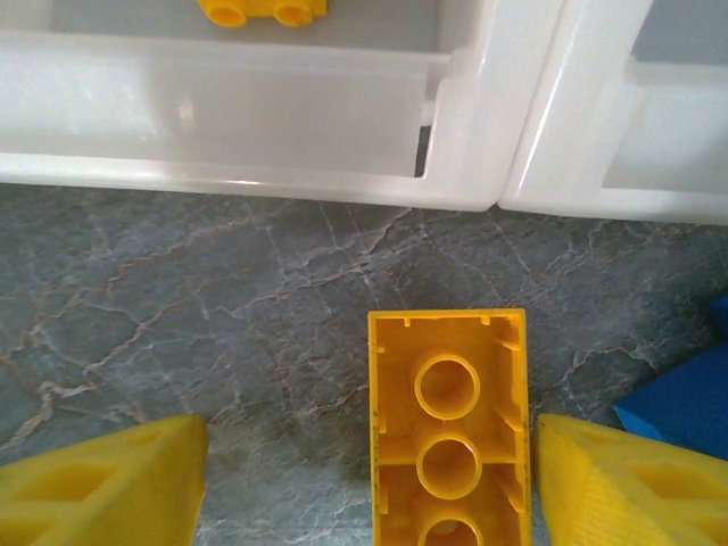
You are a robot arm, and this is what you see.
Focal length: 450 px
1. If the hand sits mid-frame, which side of it, right or left, has more room to spare because of the blue lego brick at x=680, y=408?
(1) left (2) right
1
2. Suppose the blue lego brick at x=680, y=408 stays put and the yellow-orange lego at x=448, y=393 is blown toward it. Would the yellow-orange lego at x=448, y=393 drift to the right in the photo?
(1) yes (2) no
1
